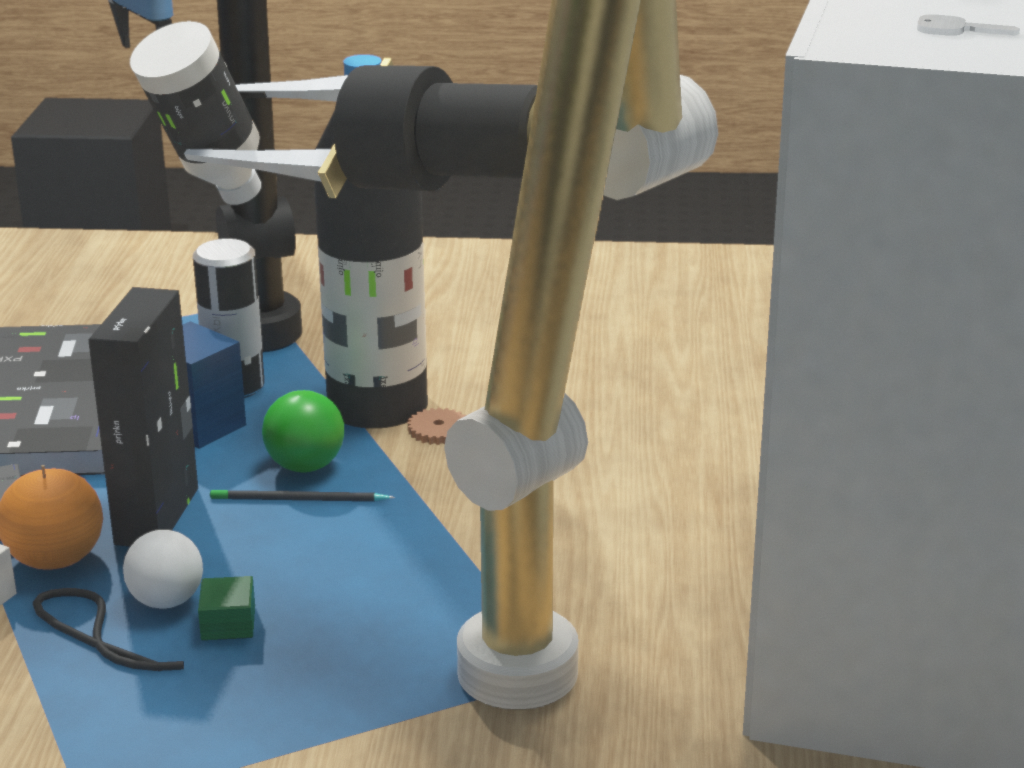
Prompt: Compute the norm of the vector from the ball @ (303, 431) to the pen @ (297, 495). Use a full sentence.
Response: The actual distance between the ball @ (303, 431) and the pen @ (297, 495) is close to 0.05 m.

Prompt: Any idea how far point (896, 607) is from point (81, 347)? Tell me briefly.
Response: Straight-line distance, point (896, 607) to point (81, 347): 0.84 m.

Prompt: How far off is the pen @ (297, 495) from whoever took this picture? Use a full sentence.
Response: The pen @ (297, 495) lies at roughly 1.51 m from the camera.

Prompt: Is the ball @ (303, 431) located more distant from the camera compared to point (896, 607)? Return a boolean.
Response: true

